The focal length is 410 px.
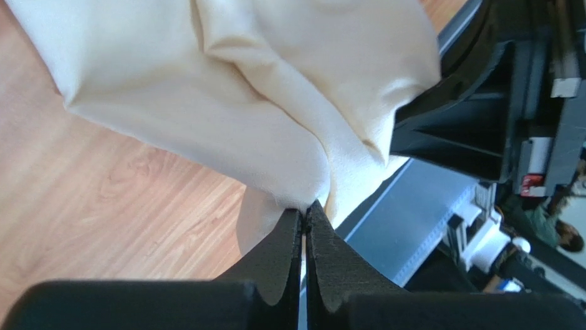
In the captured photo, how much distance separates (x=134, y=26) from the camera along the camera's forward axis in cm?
17.9

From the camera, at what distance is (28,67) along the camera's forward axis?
0.167 m

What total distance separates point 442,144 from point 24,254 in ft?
0.757

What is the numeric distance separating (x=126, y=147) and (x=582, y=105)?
212mm

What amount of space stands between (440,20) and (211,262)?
302 mm

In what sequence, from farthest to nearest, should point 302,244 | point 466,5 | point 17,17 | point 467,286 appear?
point 467,286 > point 466,5 > point 17,17 > point 302,244

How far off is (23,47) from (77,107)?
3.1 centimetres

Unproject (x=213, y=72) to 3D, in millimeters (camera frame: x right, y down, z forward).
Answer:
(-39, -45, 197)

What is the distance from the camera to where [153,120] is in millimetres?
174

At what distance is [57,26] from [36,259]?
131mm

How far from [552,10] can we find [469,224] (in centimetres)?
84.7

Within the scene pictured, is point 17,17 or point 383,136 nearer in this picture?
point 17,17

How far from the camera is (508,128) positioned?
177 millimetres

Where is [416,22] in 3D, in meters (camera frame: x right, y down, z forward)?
(0.067, -0.078, 0.216)

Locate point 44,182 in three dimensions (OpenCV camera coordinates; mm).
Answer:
(-121, 8, 200)

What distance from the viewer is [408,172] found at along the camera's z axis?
1.713 ft

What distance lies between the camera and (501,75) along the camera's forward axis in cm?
16.7

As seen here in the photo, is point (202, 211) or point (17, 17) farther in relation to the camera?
point (202, 211)

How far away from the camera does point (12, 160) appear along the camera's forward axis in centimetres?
18.5

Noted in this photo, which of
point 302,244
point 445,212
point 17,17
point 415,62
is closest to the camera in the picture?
point 302,244

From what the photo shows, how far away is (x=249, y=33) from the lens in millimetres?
199

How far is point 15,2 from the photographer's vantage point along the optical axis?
5.88 inches

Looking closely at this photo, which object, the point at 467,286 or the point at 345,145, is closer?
the point at 345,145
